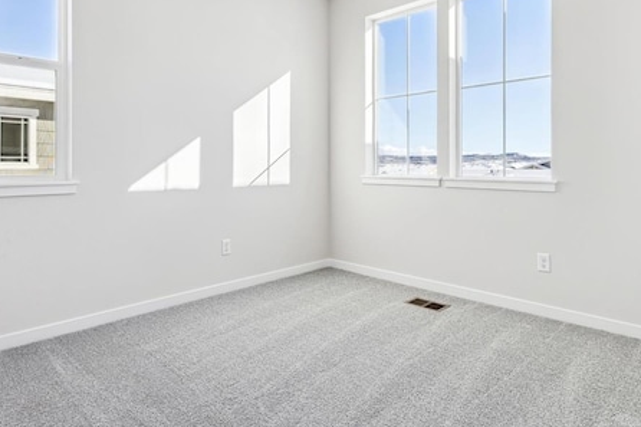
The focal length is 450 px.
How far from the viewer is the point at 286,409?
2023mm

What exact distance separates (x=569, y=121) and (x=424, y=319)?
1613 mm

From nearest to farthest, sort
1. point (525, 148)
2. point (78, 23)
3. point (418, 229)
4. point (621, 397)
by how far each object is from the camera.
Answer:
point (621, 397) < point (78, 23) < point (525, 148) < point (418, 229)

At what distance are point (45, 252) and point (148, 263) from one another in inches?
26.6

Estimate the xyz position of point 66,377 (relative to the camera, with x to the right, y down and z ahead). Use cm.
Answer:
(-125, 80, 228)

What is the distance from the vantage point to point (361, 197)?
4.27 m

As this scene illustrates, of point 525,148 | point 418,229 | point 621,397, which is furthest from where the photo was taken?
point 418,229

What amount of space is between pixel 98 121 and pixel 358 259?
2.55 meters

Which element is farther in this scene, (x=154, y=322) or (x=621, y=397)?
(x=154, y=322)

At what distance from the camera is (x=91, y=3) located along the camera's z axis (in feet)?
9.04

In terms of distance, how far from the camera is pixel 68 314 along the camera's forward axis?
284 cm

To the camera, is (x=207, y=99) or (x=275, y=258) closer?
(x=207, y=99)

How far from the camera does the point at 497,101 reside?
3366 mm

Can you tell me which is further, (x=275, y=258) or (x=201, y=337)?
(x=275, y=258)

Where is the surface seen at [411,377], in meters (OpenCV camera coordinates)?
(0.45, 0.80, 2.31)

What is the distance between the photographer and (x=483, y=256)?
3.46 meters

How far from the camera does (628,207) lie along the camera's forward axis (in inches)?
109

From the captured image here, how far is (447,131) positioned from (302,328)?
1887 mm

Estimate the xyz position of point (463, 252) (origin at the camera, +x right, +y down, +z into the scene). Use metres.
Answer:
(1.11, 0.29, 3.57)

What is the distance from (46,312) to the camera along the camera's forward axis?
2.75 m

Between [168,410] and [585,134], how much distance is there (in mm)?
2840

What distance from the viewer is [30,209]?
2636 mm

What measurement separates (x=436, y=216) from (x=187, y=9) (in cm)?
251
